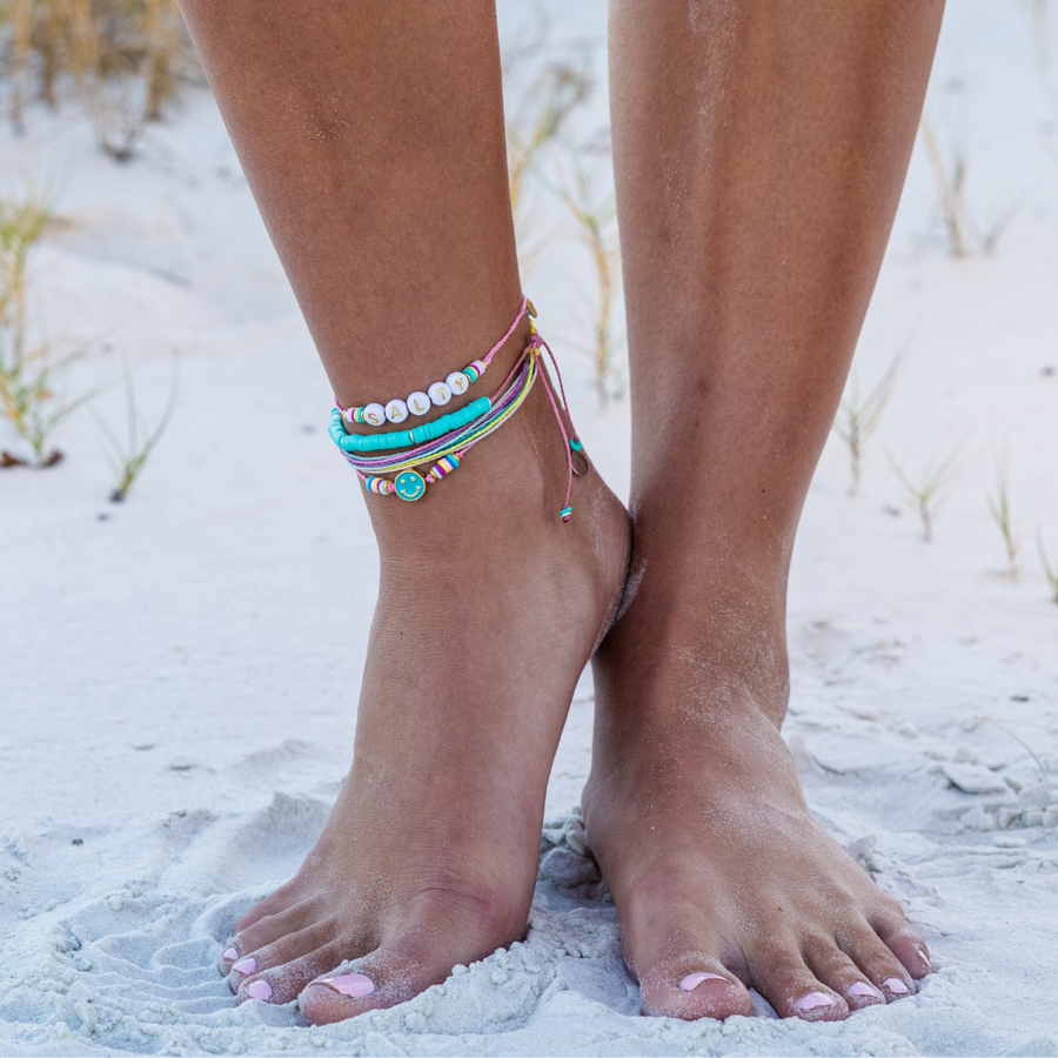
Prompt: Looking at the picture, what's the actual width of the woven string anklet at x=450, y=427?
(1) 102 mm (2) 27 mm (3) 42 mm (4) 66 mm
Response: 4

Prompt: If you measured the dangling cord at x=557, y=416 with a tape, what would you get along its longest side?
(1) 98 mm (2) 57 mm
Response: 2

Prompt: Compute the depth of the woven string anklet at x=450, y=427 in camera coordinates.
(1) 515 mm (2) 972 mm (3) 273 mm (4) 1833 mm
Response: 1

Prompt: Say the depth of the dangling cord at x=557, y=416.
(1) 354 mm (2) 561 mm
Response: 2

